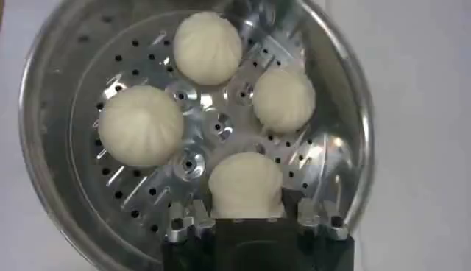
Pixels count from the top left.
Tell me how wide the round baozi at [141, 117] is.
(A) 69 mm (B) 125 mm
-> (A) 69 mm
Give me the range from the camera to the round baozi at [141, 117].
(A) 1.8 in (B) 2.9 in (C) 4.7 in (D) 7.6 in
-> (D) 7.6 in
